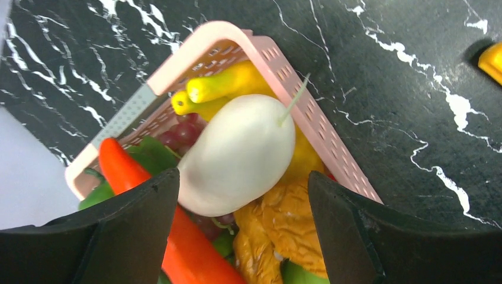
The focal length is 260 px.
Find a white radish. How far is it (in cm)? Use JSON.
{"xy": [237, 154], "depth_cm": 12.9}
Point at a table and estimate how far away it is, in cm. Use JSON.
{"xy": [414, 89], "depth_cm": 17.9}
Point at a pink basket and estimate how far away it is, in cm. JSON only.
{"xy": [207, 35], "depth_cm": 12.7}
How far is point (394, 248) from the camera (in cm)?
6.3
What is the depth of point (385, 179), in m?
0.213
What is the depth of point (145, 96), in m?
0.155
